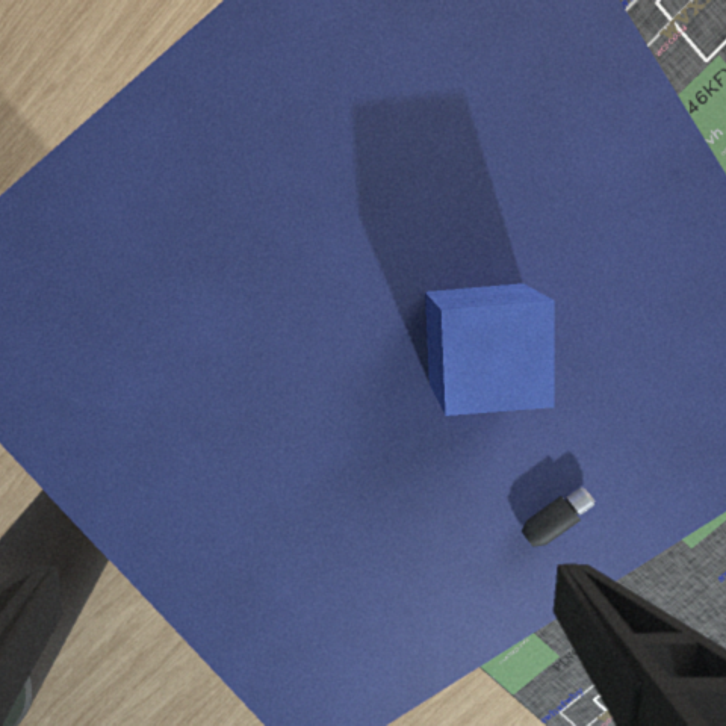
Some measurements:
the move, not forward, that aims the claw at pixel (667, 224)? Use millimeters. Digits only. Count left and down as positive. (-206, -35)
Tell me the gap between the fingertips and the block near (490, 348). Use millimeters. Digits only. 277
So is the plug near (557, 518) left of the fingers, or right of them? right
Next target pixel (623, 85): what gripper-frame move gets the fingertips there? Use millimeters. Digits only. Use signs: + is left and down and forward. (-173, -109, 316)
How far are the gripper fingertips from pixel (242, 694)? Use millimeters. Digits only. 428
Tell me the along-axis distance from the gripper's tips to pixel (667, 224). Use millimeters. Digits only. 315
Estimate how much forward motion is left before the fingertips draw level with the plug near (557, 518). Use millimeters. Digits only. 298
